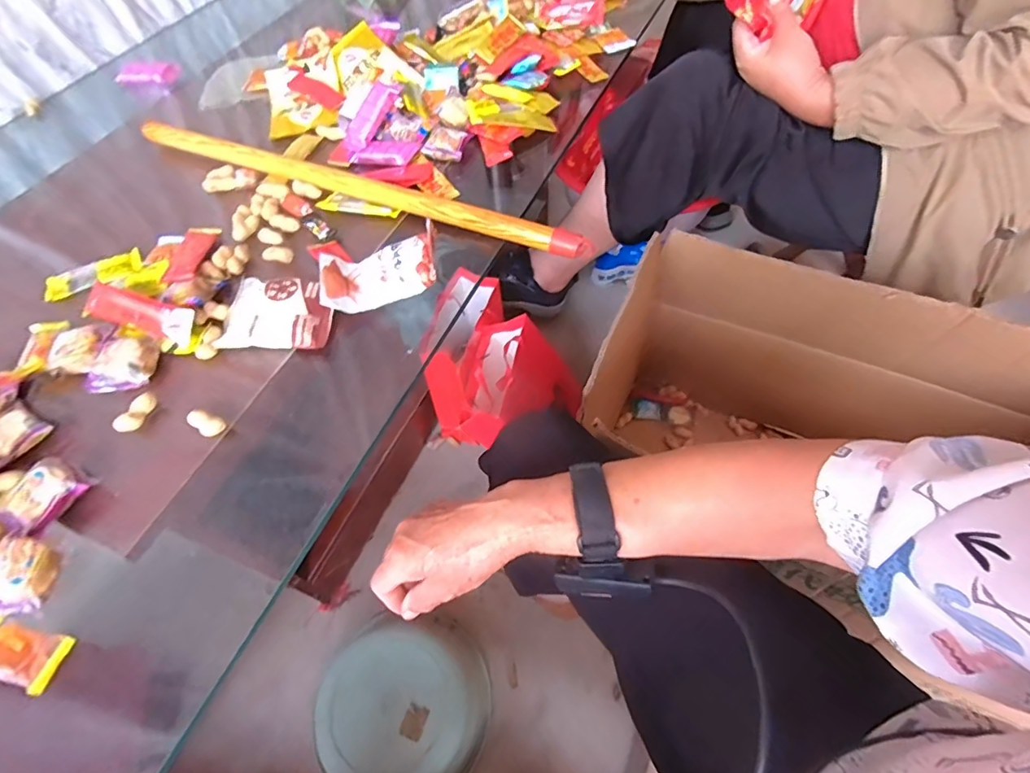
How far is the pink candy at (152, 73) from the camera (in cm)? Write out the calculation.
Edge pixels: (118, 72), (181, 74)
Physical size ≈ 9.3 cm
Size in the image = √((181 − 118)² + (74 − 72)²) = 63 px
Focal length ≈ 500 px
Distance = focal length × physical size / size in the image = 500 × 9.3 / 63 = 73.8 cm
